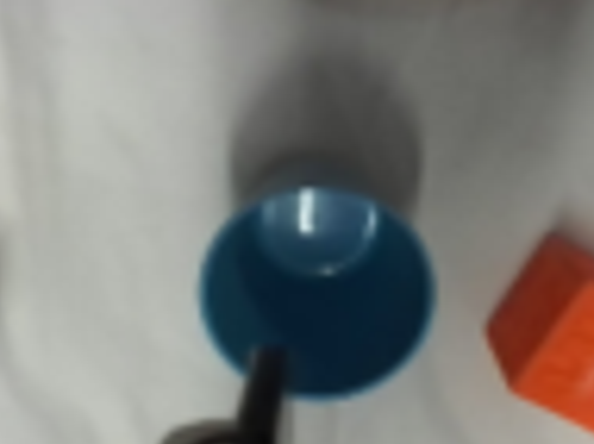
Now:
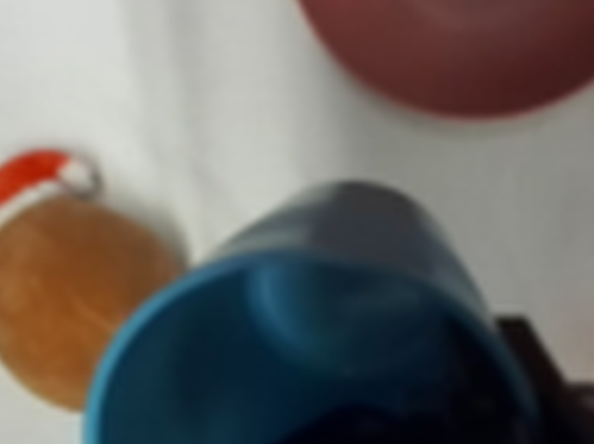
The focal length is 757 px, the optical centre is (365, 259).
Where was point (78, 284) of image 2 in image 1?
out of view
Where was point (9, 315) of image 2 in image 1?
out of view
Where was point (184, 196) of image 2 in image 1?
out of view
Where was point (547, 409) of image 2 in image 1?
on the gripper
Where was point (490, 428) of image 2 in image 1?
on the gripper
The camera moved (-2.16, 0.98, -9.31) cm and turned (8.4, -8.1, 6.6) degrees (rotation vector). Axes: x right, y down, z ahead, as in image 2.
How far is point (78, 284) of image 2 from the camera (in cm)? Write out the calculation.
Match in image 1: out of view, so can't triangulate
Depth: about 36.2 cm
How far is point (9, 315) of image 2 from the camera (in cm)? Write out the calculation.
Match in image 1: out of view, so can't triangulate
Depth: about 36.2 cm
